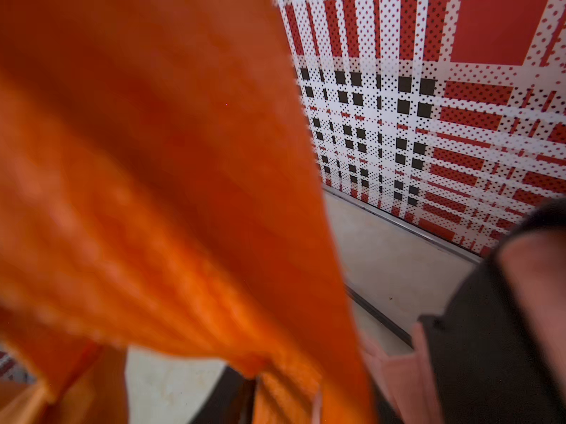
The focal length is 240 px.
What's the depth to the surface at (401, 301)? Measure in cm. Leave out the unit.
41.4
Measure how far the surface at (451, 255) and the surface at (564, 134) are from each other. Measure in cm. Leave out the unit.
24.0
What is the distance between the camera and the surface at (380, 198)? Measure in cm. Leave out the unit.
55.4
